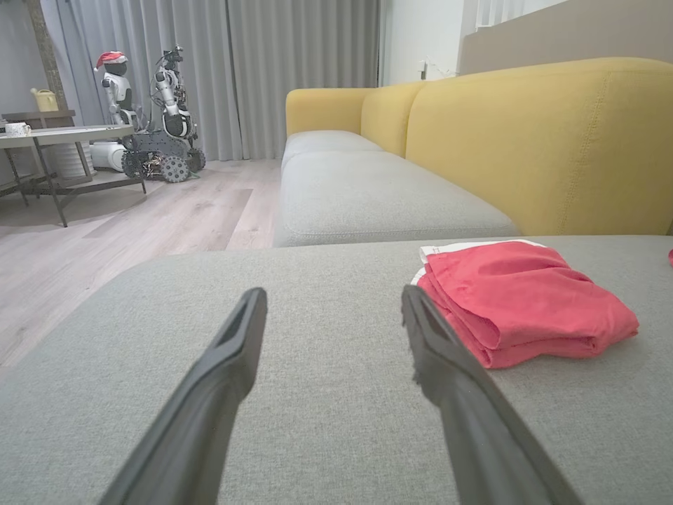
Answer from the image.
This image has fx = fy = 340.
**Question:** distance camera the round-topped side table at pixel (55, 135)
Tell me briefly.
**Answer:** Roughly 1.654 meters from the viewpoint.

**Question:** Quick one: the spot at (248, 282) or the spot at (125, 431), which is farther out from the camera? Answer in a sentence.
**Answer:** That would be the spot at (248, 282).

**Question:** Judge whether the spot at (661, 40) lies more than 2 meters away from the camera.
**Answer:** No.

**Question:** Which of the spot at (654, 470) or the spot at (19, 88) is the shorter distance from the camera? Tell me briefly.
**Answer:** Going with the spot at (654, 470).

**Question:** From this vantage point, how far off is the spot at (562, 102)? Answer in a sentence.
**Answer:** I'd estimate 0.726 meters.

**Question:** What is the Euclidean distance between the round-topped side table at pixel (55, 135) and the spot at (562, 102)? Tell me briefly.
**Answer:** Around 2.103 meters, point to point.

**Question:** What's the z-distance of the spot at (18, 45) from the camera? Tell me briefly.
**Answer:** Depth: 2.522 meters.

